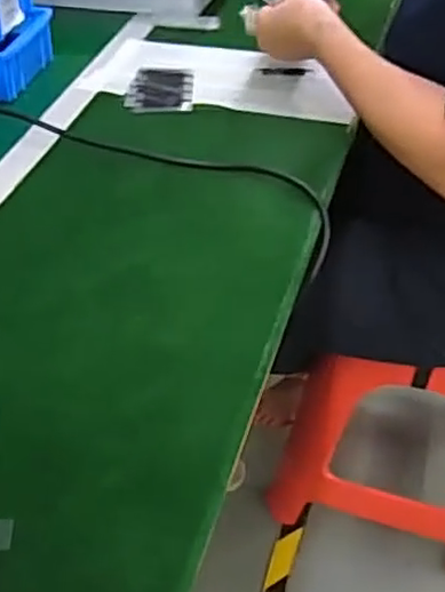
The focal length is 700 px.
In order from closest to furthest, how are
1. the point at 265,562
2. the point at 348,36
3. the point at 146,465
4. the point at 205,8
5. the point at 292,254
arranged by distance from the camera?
the point at 146,465, the point at 292,254, the point at 348,36, the point at 205,8, the point at 265,562

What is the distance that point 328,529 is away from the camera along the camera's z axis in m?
1.212

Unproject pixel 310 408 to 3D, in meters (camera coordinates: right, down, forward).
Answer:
(0.129, 0.171, 1.073)

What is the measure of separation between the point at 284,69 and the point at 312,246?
0.327 metres

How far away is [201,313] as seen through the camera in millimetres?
570

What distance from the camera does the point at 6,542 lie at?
0.416 m

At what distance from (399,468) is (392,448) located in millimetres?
39

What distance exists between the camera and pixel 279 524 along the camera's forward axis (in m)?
1.215

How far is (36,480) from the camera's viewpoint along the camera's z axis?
1.469 feet

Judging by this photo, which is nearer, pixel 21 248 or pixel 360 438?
pixel 21 248

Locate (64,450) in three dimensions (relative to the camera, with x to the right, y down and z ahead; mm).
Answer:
(-108, 107, 466)

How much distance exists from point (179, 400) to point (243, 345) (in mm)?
70

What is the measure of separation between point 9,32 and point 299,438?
720 millimetres

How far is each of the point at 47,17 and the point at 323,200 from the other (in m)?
0.438

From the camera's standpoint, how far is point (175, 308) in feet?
1.893

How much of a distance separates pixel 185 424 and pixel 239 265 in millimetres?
177

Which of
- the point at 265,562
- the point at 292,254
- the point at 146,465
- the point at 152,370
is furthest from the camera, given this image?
the point at 265,562

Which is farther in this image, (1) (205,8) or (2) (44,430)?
(1) (205,8)

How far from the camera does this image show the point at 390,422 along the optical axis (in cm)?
139.6

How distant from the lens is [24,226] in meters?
0.644

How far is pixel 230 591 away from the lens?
1.103m

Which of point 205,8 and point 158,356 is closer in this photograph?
point 158,356

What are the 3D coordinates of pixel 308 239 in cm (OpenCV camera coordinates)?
(7.3, -4.8, 63.8)
